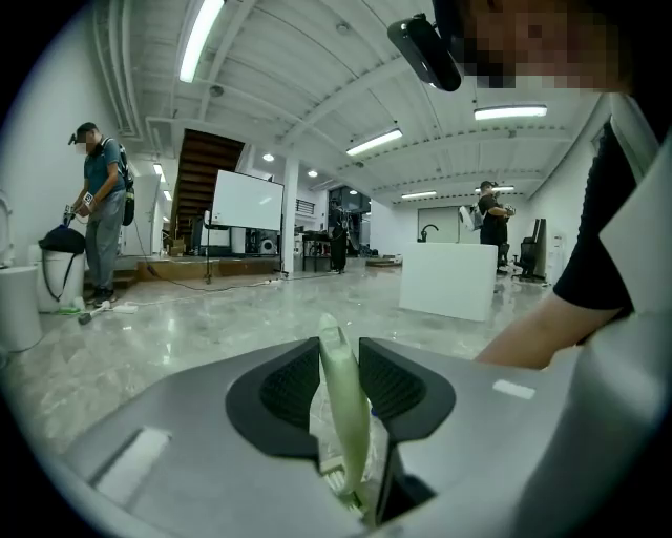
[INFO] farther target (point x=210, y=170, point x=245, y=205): point x=210, y=170
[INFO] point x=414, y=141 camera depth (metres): 2.57
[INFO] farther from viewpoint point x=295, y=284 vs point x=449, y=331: point x=295, y=284
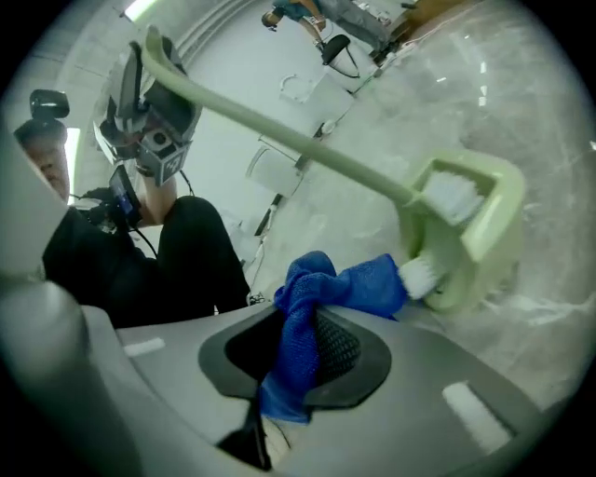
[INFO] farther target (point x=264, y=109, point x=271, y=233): point x=264, y=109
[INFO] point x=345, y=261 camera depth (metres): 0.28
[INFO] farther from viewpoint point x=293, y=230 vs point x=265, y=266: point x=265, y=266
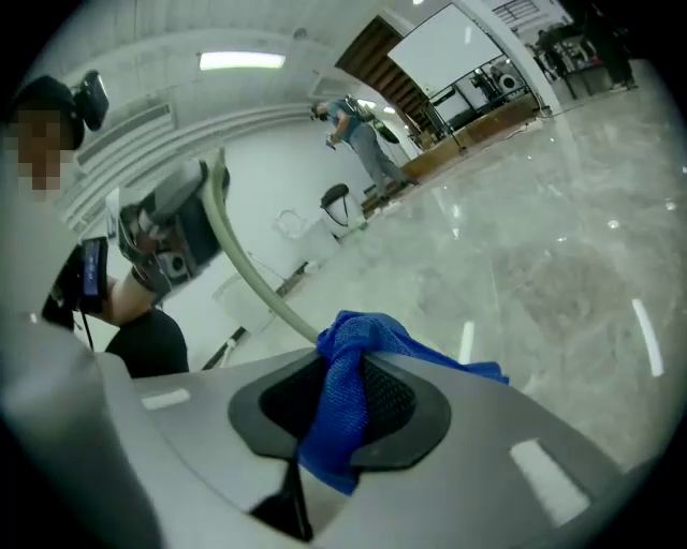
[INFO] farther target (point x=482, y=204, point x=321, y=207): point x=321, y=207
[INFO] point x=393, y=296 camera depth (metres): 0.45
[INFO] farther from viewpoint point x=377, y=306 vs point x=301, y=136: point x=301, y=136
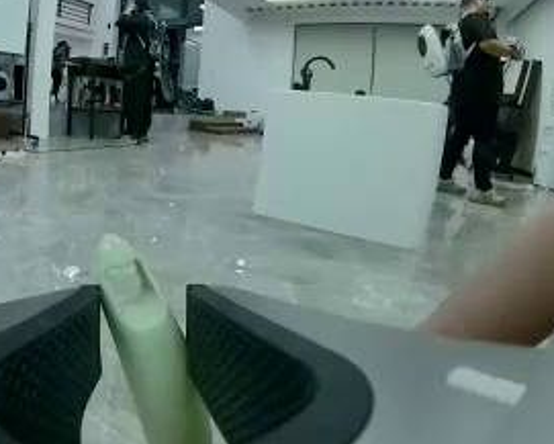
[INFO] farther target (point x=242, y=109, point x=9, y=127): point x=242, y=109
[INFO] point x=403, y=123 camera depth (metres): 1.20
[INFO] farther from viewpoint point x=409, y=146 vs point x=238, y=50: point x=238, y=50
